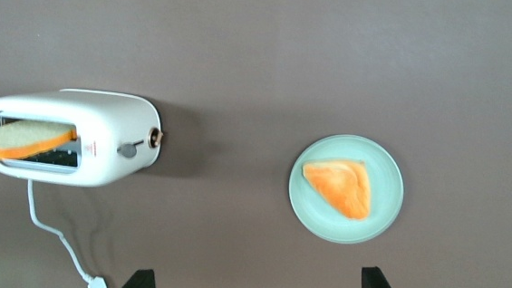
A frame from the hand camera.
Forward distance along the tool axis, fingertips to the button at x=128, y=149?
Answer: Around 14.6 inches forward.
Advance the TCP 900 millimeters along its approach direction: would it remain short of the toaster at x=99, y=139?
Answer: no
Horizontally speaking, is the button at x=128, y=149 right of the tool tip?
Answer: no
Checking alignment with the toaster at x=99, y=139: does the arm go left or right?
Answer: Pretty sure it's left.
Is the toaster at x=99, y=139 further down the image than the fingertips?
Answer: No.
